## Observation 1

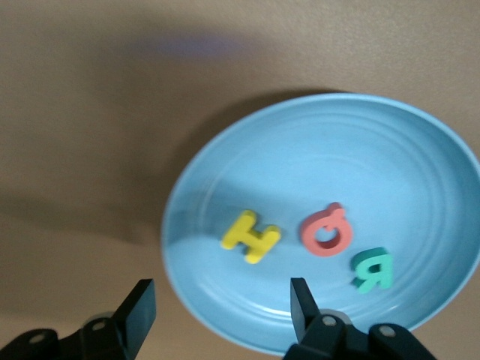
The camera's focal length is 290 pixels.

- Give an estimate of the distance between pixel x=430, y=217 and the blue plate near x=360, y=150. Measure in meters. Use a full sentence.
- A straight line from pixel x=430, y=217 to the blue plate near x=360, y=150 would be 0.070m long.
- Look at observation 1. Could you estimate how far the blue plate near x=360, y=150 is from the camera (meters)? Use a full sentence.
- The photo places the blue plate near x=360, y=150 at a depth of 0.171m.
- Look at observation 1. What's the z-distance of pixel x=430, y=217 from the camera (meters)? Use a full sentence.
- The scene depth at pixel x=430, y=217 is 0.188m.
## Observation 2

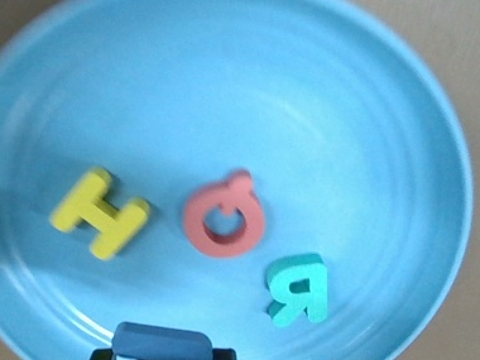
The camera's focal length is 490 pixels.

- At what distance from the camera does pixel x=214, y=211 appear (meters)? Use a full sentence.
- The photo places pixel x=214, y=211 at a depth of 0.198m.
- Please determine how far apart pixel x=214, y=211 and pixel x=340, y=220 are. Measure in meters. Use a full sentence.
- Measured point to point, pixel x=214, y=211 and pixel x=340, y=220 are 0.053m apart.
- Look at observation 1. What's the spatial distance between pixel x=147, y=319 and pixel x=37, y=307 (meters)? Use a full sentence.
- Pixel x=37, y=307 lies at a distance from pixel x=147, y=319 of about 0.157m.
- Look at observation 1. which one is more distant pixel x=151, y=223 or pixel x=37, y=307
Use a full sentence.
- Comparing pixel x=151, y=223 with pixel x=37, y=307, the object at greater depth is pixel x=37, y=307.
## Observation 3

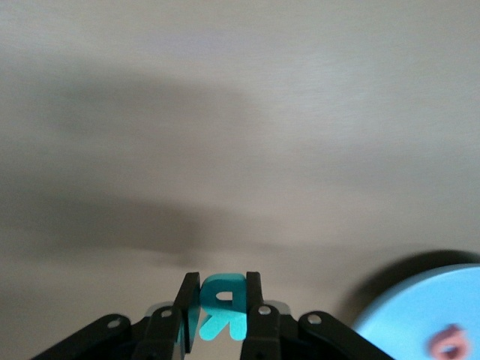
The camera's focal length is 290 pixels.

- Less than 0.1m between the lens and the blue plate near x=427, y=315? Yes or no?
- No
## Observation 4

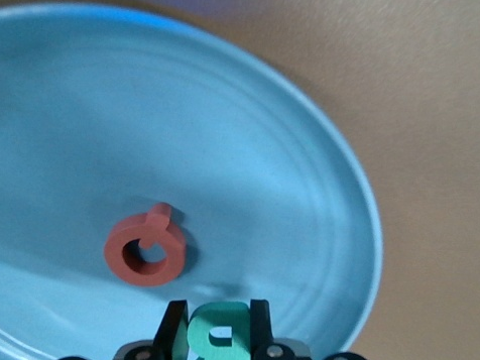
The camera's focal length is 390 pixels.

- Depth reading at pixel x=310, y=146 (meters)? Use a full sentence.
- The scene depth at pixel x=310, y=146 is 0.136m.
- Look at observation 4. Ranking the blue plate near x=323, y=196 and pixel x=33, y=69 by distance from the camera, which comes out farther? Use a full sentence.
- For the blue plate near x=323, y=196 versus pixel x=33, y=69, the deeper object is the blue plate near x=323, y=196.
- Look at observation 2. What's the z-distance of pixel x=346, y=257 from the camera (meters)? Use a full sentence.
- Pixel x=346, y=257 appears at a camera distance of 0.215m.
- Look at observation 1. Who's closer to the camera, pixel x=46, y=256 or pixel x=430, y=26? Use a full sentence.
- Checking pixel x=46, y=256 against pixel x=430, y=26, the one with less depth is pixel x=430, y=26.
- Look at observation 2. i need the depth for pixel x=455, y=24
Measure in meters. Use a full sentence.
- The scene depth at pixel x=455, y=24 is 0.181m.
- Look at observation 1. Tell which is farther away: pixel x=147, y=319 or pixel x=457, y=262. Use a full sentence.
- Depth comparison of pixel x=147, y=319 and pixel x=457, y=262: the farther is pixel x=457, y=262.
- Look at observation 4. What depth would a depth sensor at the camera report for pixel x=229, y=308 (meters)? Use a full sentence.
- The distance between the lens and pixel x=229, y=308 is 0.145m.
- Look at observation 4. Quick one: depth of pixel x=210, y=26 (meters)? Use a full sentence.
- The photo places pixel x=210, y=26 at a depth of 0.126m.
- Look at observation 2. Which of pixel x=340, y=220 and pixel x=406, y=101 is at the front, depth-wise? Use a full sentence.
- Comparing how far pixel x=340, y=220 and pixel x=406, y=101 are from the camera, the nearer is pixel x=406, y=101.
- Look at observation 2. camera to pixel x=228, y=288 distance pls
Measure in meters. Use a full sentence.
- The z-distance from the camera to pixel x=228, y=288 is 0.218m.
